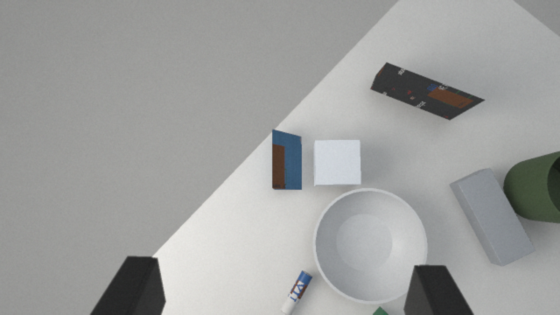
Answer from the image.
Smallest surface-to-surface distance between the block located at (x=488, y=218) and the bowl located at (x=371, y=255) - 6.1 cm
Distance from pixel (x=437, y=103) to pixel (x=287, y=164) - 18.2 cm
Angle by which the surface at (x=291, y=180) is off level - 55°
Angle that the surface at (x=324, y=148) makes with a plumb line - 90°
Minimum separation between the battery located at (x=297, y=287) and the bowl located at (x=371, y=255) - 2.1 cm
